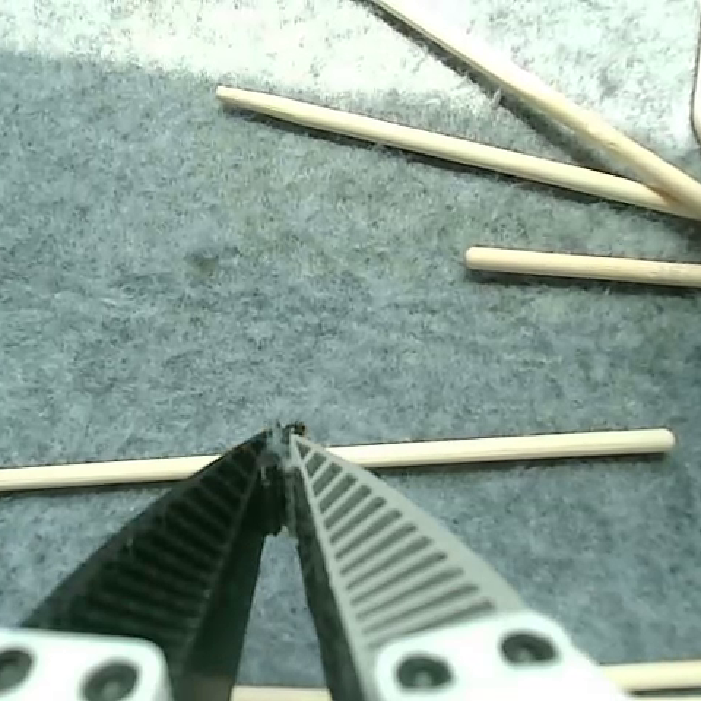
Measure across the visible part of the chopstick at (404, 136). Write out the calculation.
Real size ≈ 12.5 cm
Opposite edges: (217, 92), (683, 204)
Size in the image = √((683 - 217)² + (204 - 92)²) = 479 px
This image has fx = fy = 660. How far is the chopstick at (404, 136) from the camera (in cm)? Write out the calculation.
Distance from the camera = focal length · real size / size in the image = 660 · 12.5 / 479 = 17.2 cm
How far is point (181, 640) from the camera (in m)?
0.079
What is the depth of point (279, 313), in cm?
17.3
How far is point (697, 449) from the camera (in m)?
0.160
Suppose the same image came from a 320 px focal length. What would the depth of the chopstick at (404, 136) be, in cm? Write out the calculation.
Distance from the camera = focal length · real size / size in the image = 320 · 12.5 / 479 = 8.4 cm
